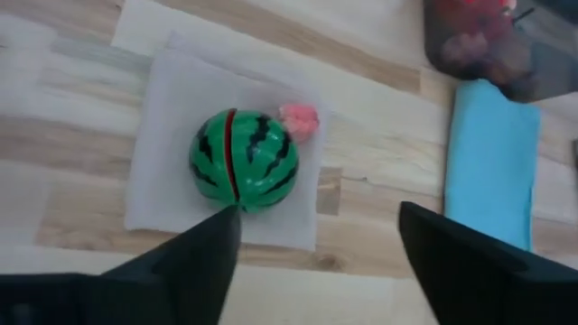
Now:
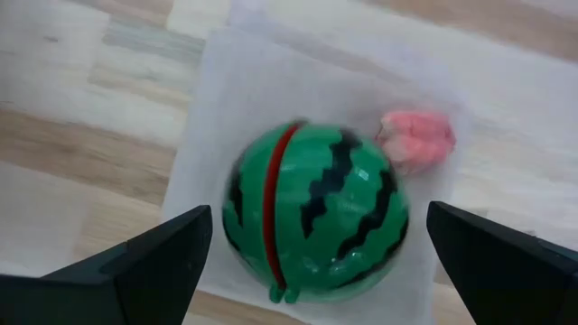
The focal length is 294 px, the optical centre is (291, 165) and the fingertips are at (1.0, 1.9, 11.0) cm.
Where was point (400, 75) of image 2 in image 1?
[285, 83]
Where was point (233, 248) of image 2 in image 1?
[201, 181]
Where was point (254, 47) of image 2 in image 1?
[192, 64]
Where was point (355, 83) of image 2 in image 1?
[259, 88]
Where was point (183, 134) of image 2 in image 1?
[141, 124]
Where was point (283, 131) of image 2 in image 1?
[225, 113]
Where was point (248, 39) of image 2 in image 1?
[188, 58]
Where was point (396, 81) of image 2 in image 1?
[284, 87]
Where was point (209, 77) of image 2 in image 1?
[158, 83]
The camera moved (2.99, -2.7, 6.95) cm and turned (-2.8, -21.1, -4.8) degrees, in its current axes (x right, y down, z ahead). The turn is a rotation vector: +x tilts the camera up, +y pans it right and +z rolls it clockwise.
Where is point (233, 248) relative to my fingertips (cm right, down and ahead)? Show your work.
Same point in image 1: (201, 181)
Lens distortion: small
With the camera's turn undone = (201, 181) rotated by (2.8, 21.1, 4.8) degrees = (312, 163)
Parallax in y = 163 - 248 = -85 px
Pixels from centre = 163 - 165 = -2 px
Depth = (focal length * move down - pixels from centre * move ahead) / parallax = (294 * (-2.7) - (-2) * 6.95) / (-85) = (-793.8 - (-13.9)) / (-85) = -779.9 / (-85) = 9.2 cm
Right of the camera = (x - centre x) * depth / focal length = (233 - 291) * 9.2 / 294 = -1.8 cm
Down from the camera = (y - centre y) * depth / focal length = (248 - 165) * 9.2 / 294 = 2.6 cm
From the fingertips = (right, down, depth) - fingertips = (-1.8, 2.6, 9.2) - (1.0, 1.9, 11.0) = (-2.8, 0.7, -1.8) cm
Between the fingers? maybe
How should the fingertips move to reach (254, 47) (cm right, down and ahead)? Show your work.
Same point in image 1: (192, 64)
Lens distortion: small
With the camera's turn undone = (192, 64) rotated by (2.8, 21.1, 4.8) degrees = (312, 49)
Parallax in x = 312 - 254 = 58 px
Pixels from centre = 312 - 291 = 21 px
Depth = (focal length * move right - pixels from centre * move ahead) / parallax = (294 * 2.99 - 21 * 6.95) / 58 = (879.06 - 145.95) / 58 = 733.11 / 58 = 12.6 cm
Right of the camera = (x - centre x) * depth / focal length = (254 - 291) * 12.6 / 294 = -1.6 cm
Down from the camera = (y - centre y) * depth / focal length = (47 - 165) * 12.6 / 294 = -5.1 cm
From the fingertips = (right, down, depth) - fingertips = (-1.6, -5.1, 12.6) - (1.0, 1.9, 11.0) = (-2.6, -7.0, 1.6) cm
Between the fingers? no
